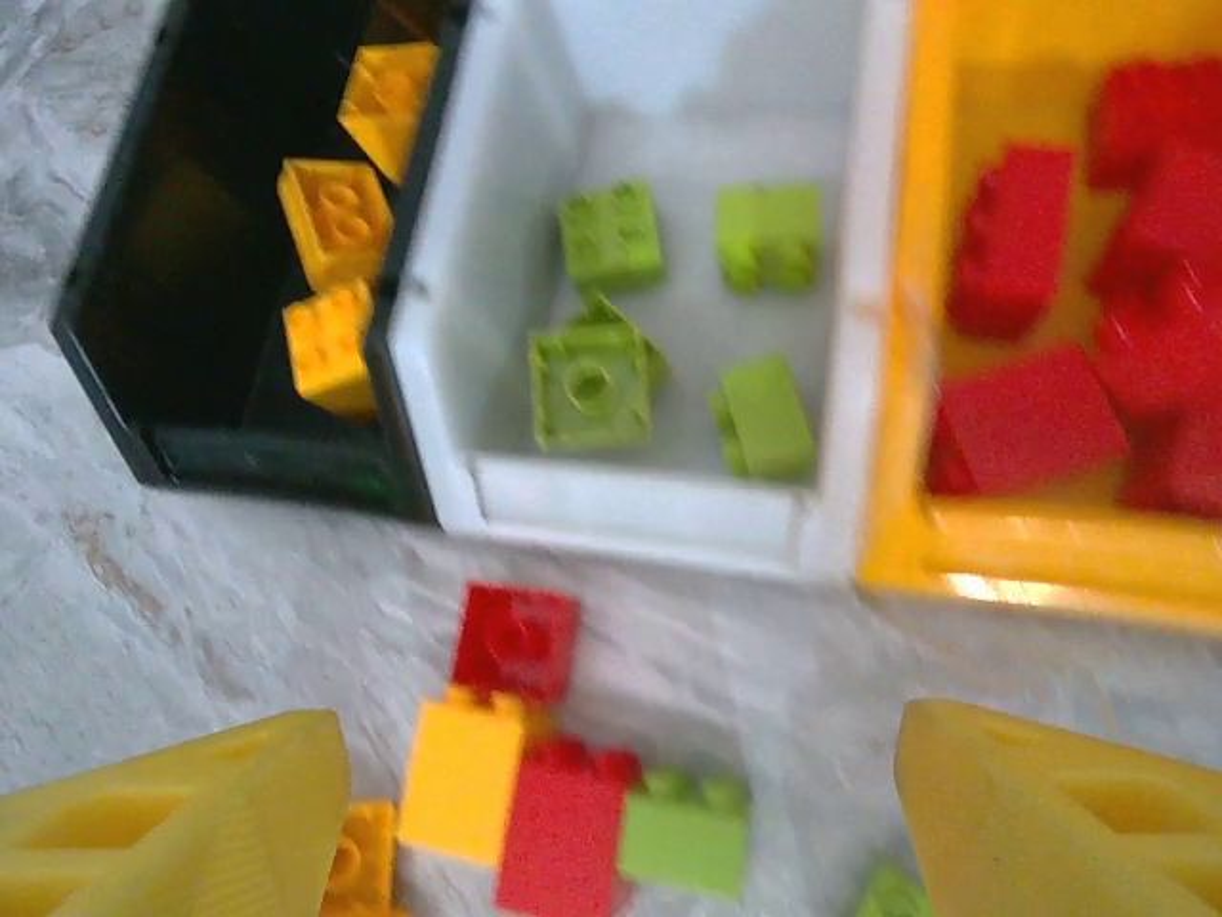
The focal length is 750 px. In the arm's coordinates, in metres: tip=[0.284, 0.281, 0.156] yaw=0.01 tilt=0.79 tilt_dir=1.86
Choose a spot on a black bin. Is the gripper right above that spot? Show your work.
Black bin: pixel (249, 459)
Going straight down, the gripper lands at: (748, 716)
Error right in the image ≈ -0.151 m
Error up in the image ≈ 0.083 m
Image right, in the arm's axes = (cos(yaw), sin(yaw)) = (cos(0.01), sin(0.01)) = (1.000, 0.010)
Image up, in the arm's axes = (-sin(yaw), cos(yaw)) = (-0.010, 1.000)
Move = error right · image right + error up · image up = -0.151 · (1.000, 0.010) + 0.083 · (-0.010, 1.000) = (-0.152, 0.081) m
Goal = tip + move = (0.284, 0.281) + (-0.152, 0.081) = (0.132, 0.362) m
Length of the move = √((-0.152)² + 0.081²) = 0.172 m
Lined up (within 0.02 m)? 0.172 ≥ 0.02, so no
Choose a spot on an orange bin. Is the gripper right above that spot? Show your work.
Orange bin: pixel (1033, 572)
Going straight down, the gripper lands at: (748, 716)
Error right in the image ≈ 0.075 m
Error up in the image ≈ 0.032 m
Image right, in the arm's axes = (cos(yaw), sin(yaw)) = (cos(0.01), sin(0.01)) = (1.000, 0.010)
Image up, in the arm's axes = (-sin(yaw), cos(yaw)) = (-0.010, 1.000)
Move = error right · image right + error up · image up = 0.075 · (1.000, 0.010) + 0.032 · (-0.010, 1.000) = (0.075, 0.033) m
Goal = tip + move = (0.284, 0.281) + (0.075, 0.033) = (0.359, 0.314) m
Length of the move = √(0.075² + 0.033²) = 0.082 m
Lined up (within 0.02 m)? 0.082 ≥ 0.02, so no
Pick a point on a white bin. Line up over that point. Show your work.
White bin: pixel (631, 520)
Going straight down, the gripper lands at: (748, 716)
Error right in the image ≈ -0.024 m
Error up in the image ≈ 0.052 m
Image right, in the arm's axes = (cos(yaw), sin(yaw)) = (cos(0.01), sin(0.01)) = (1.000, 0.010)
Image up, in the arm's axes = (-sin(yaw), cos(yaw)) = (-0.010, 1.000)
Move = error right · image right + error up · image up = -0.024 · (1.000, 0.010) + 0.052 · (-0.010, 1.000) = (-0.025, 0.052) m
Goal = tip + move = (0.284, 0.281) + (-0.025, 0.052) = (0.259, 0.333) m
Length of the move = √((-0.025)² + 0.052²) = 0.058 m
Already lined up (within 0.02 m)? 0.058 ≥ 0.02, so no
